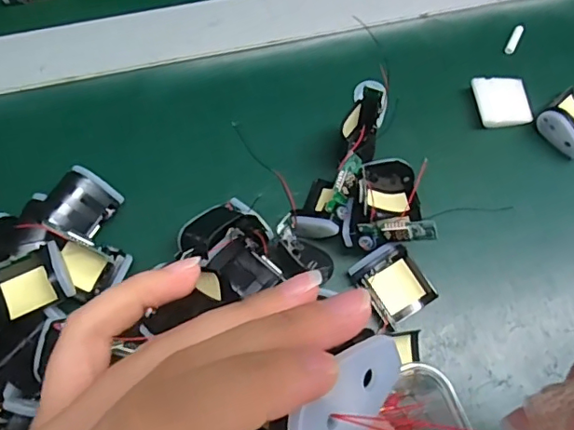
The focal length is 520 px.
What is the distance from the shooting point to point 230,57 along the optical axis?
14.67 inches

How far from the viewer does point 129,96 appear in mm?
360

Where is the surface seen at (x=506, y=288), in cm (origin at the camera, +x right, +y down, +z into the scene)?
(13.3, 4.4, 31.6)

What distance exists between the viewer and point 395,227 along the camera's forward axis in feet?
0.944

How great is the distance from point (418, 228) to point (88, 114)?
0.232 m

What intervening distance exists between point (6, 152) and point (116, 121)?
73 mm

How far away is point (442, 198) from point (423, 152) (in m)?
0.033

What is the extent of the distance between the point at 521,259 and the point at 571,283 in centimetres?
3.2

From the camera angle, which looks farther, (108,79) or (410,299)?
(108,79)

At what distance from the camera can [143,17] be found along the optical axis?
0.388 meters

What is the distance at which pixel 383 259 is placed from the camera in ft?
0.996

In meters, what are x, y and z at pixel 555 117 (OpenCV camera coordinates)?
(0.171, -0.062, 0.331)

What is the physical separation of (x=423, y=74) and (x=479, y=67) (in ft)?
0.132

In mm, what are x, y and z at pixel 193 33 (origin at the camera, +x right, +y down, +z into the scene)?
(-69, -134, 383)

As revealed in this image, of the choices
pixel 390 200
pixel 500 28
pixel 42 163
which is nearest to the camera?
pixel 390 200

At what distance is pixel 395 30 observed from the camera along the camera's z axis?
380mm

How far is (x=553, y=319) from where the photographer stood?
306 mm

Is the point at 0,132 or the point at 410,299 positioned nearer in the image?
the point at 410,299

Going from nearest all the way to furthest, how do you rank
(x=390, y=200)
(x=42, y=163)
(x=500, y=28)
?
(x=390, y=200) → (x=42, y=163) → (x=500, y=28)

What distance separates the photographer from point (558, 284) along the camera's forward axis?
317 mm

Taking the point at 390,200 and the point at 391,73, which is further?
the point at 391,73

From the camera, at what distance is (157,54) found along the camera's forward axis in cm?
37.5

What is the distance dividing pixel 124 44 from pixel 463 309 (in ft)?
0.968
